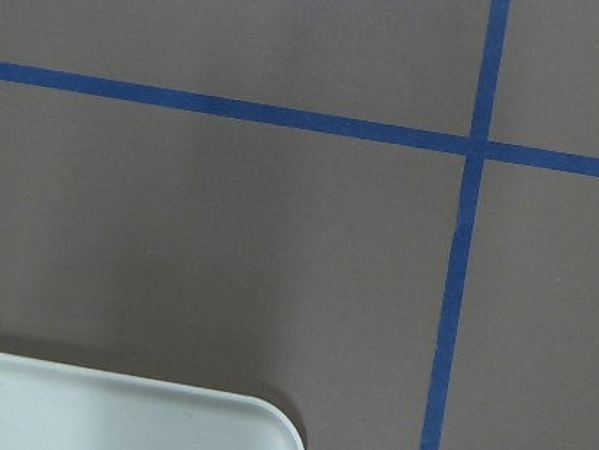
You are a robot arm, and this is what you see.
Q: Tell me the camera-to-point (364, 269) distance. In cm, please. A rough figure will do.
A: 36 centimeters
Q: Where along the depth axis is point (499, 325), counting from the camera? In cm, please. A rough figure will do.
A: 36 centimeters
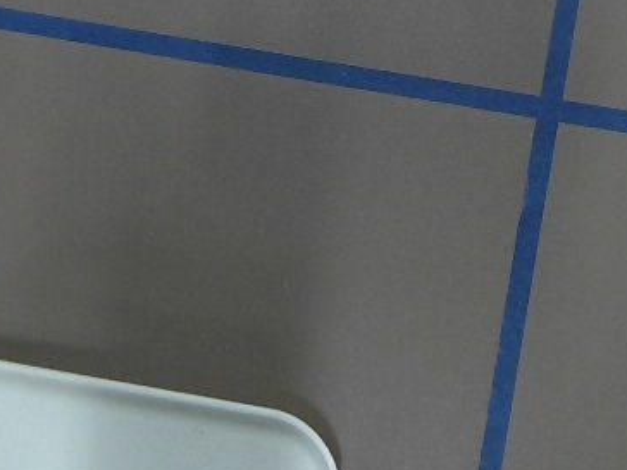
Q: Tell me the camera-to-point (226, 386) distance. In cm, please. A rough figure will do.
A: 36 centimeters
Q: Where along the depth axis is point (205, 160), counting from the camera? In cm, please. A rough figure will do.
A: 35 centimeters
